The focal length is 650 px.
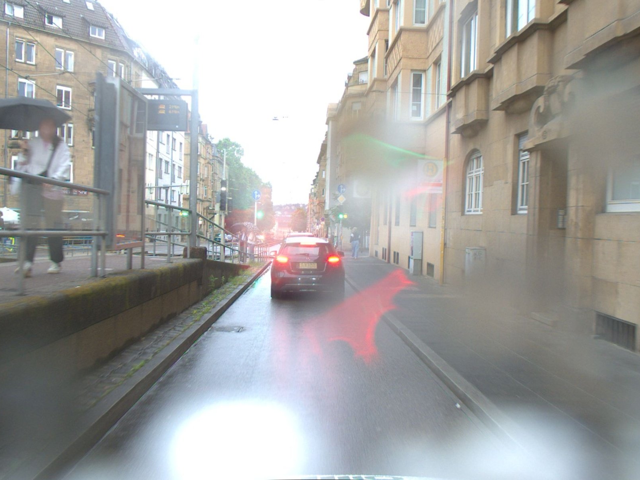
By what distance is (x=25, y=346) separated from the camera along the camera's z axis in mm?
4374

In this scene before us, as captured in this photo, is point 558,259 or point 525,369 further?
point 558,259

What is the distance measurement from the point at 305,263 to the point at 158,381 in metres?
8.47

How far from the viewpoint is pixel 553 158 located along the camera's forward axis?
1133 cm

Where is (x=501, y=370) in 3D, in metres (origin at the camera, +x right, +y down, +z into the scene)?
(1.96, 1.35, 7.00)

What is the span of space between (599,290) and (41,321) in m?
7.86

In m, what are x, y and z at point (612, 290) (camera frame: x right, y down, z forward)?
(4.12, 0.67, 9.11)

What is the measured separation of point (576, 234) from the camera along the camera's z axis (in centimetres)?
1093

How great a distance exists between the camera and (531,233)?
11.8 metres

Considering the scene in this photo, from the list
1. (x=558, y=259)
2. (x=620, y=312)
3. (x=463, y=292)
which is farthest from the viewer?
(x=463, y=292)

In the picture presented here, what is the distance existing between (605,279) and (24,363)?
7816 mm

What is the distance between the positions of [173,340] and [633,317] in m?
6.03

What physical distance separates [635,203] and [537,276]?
2.93 meters

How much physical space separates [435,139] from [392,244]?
10.4 meters

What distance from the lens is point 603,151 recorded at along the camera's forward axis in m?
9.53

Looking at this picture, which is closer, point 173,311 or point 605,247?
point 605,247

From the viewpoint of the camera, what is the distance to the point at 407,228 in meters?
27.0

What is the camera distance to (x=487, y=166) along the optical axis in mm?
15477

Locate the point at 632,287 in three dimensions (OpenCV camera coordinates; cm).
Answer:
(414, 59, 856)

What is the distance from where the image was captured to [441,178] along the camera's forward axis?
18342mm

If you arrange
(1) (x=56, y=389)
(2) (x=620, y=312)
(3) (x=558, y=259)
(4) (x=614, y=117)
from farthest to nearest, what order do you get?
(3) (x=558, y=259) > (4) (x=614, y=117) > (2) (x=620, y=312) > (1) (x=56, y=389)

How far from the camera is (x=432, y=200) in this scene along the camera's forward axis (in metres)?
22.2

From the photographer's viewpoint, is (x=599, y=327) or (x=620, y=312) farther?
(x=599, y=327)
